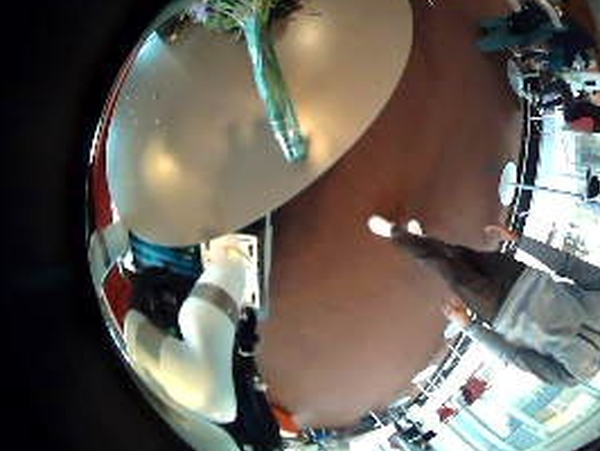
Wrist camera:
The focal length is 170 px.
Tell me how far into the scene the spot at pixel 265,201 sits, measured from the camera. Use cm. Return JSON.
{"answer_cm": 30.0}
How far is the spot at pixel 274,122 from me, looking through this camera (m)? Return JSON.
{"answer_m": 0.243}
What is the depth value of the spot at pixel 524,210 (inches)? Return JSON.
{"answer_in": 32.7}
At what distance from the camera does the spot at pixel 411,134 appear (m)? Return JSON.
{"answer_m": 0.909}
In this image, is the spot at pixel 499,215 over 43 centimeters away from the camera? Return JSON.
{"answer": true}
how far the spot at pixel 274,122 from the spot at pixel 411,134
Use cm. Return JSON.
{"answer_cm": 114.7}
